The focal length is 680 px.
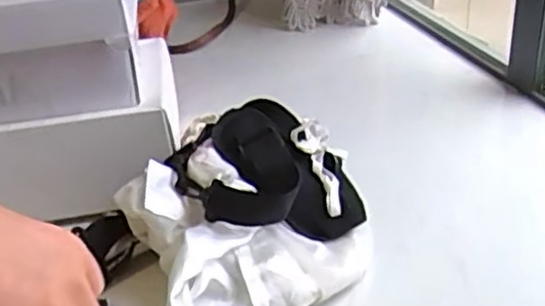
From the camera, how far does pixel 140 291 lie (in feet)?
2.35

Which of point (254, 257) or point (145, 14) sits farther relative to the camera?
point (145, 14)

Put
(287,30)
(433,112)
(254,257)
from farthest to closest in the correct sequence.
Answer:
(287,30) > (433,112) > (254,257)

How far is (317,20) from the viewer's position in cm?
139.9

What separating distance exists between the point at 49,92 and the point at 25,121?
0.05m

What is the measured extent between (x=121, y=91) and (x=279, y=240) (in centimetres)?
25.5

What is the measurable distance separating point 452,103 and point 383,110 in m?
0.12

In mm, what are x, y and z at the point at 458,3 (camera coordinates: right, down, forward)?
(431, -349, 1560)

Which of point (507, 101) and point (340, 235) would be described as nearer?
point (340, 235)

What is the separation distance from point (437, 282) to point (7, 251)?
1.733 ft

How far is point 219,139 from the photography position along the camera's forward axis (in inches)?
29.48

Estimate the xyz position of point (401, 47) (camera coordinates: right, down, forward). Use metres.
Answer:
(0.253, -0.207, 1.321)

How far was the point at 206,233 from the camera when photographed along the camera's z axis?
2.255 feet

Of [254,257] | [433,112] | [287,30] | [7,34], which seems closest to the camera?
[254,257]

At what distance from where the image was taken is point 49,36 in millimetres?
760

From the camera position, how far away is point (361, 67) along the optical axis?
48.78 inches

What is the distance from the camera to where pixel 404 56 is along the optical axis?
4.155 ft

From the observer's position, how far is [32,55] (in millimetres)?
773

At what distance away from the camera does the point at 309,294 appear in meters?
0.67

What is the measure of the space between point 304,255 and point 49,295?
1.484 feet

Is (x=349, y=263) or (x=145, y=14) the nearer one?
(x=349, y=263)

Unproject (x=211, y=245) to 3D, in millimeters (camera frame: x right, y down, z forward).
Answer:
(-60, 91, 674)

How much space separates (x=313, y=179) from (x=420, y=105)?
0.41m
